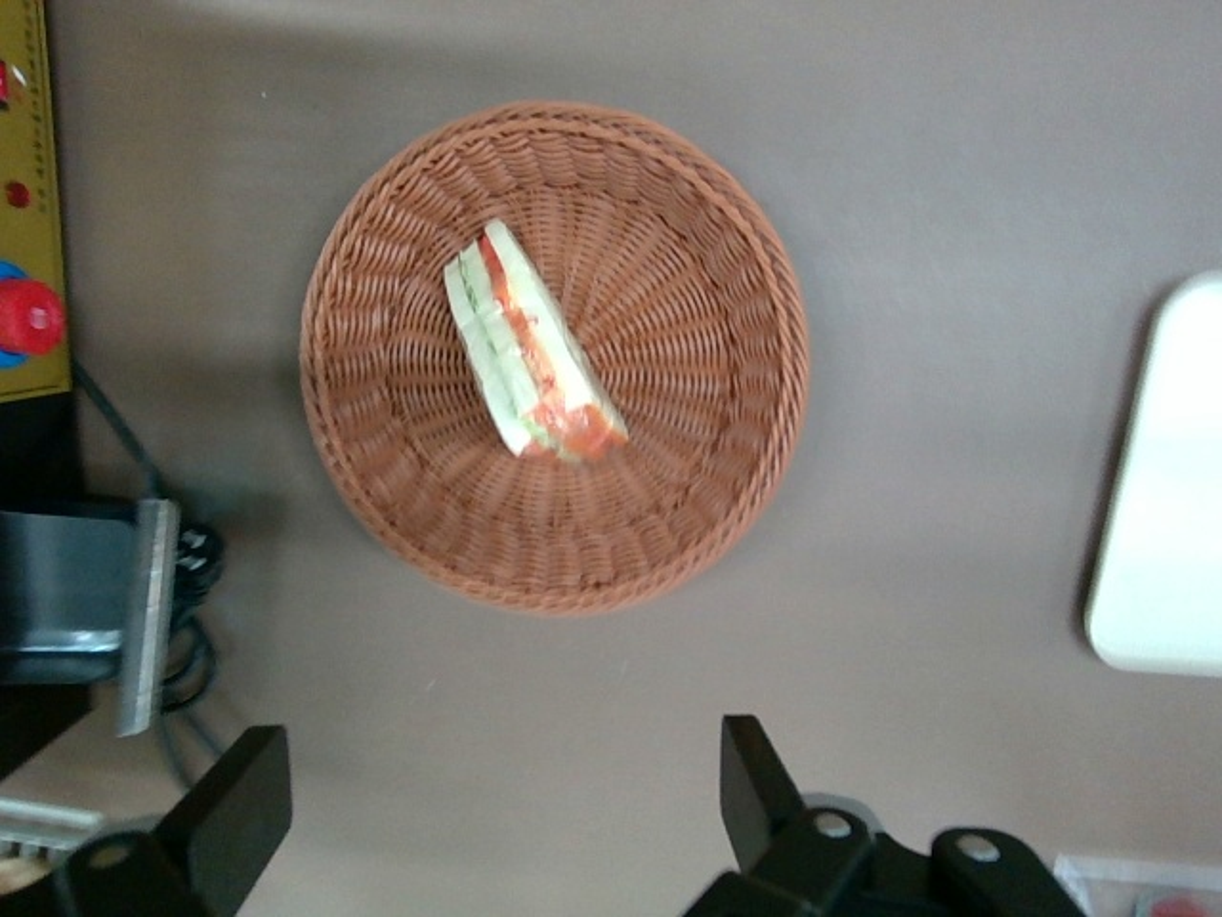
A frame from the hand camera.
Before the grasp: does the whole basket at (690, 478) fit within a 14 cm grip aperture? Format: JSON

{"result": false}

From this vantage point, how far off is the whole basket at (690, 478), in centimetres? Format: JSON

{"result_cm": 47.9}

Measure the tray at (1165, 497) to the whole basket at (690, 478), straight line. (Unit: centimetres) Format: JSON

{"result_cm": 32.4}

